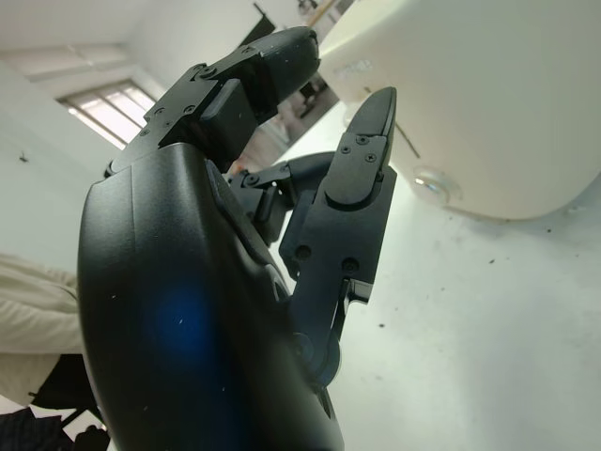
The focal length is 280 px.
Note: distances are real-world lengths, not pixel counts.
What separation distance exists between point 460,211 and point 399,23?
0.157 meters

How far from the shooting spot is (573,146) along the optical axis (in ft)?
0.464

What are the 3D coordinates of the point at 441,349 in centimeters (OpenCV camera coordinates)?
(9.2, 8.1, 17.2)

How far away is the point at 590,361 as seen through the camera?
0.395 feet

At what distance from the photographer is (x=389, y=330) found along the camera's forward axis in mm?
207

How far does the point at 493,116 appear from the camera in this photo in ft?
0.458

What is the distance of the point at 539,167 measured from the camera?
0.497 ft

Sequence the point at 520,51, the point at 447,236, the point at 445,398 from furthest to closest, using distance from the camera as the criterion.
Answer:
the point at 447,236 → the point at 445,398 → the point at 520,51

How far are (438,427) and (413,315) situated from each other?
0.220 feet

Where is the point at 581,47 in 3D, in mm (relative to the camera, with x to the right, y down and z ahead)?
(126, -74, 115)

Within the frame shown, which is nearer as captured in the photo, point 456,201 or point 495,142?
point 495,142

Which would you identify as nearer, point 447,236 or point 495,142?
point 495,142

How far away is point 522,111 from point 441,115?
0.117ft

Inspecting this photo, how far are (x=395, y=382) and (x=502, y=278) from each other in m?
0.094

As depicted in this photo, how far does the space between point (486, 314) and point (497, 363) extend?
0.091 ft

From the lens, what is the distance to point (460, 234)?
0.212 meters

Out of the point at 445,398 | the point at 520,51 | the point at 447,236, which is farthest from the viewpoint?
the point at 447,236

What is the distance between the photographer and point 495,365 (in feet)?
0.484

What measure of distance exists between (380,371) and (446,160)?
148 mm

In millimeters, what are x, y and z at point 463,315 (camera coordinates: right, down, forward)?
(107, 61, 175)

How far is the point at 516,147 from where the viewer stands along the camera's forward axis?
0.482ft

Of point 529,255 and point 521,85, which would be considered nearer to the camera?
point 521,85

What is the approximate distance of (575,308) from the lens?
0.137 meters
